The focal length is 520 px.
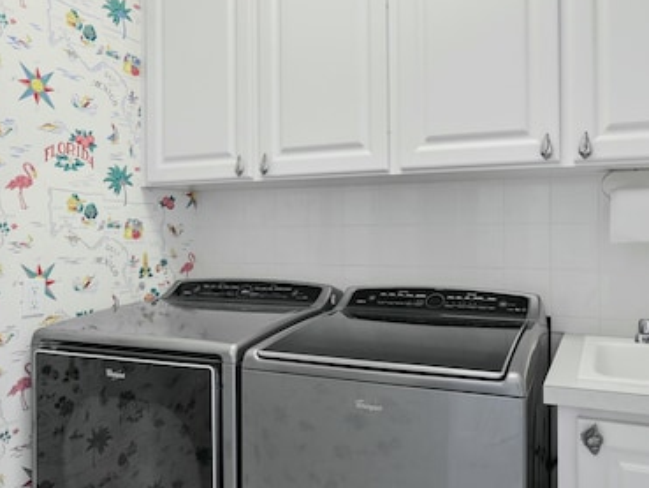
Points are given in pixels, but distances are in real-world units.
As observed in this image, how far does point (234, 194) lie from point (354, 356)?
110cm

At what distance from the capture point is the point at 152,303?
80.1 inches

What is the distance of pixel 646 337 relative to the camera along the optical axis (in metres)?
1.39

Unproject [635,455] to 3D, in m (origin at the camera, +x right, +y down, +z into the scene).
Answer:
(0.66, 0.44, 1.03)

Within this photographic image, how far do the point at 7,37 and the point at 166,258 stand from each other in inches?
35.0

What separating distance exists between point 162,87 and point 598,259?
5.25 ft

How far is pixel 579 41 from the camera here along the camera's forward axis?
4.08 ft

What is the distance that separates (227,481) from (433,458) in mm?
560

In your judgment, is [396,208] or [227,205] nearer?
[396,208]

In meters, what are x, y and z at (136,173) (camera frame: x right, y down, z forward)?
(-0.67, -0.26, 1.99)

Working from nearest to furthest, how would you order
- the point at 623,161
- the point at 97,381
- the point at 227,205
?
the point at 623,161 < the point at 97,381 < the point at 227,205

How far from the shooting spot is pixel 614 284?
152 centimetres

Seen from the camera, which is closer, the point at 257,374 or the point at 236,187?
the point at 257,374

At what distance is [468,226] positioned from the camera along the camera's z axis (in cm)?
174

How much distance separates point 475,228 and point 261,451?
3.15 ft

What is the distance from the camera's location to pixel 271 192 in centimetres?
209

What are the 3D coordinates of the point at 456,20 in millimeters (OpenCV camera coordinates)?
(372, -625, 1401)

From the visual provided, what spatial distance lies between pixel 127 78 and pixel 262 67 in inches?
21.1

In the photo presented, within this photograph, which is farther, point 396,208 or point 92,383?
point 396,208

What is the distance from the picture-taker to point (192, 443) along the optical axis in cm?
142

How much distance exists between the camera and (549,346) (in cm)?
156

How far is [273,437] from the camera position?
1.33 metres

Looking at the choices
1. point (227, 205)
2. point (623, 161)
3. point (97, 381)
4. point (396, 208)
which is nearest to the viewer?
point (623, 161)
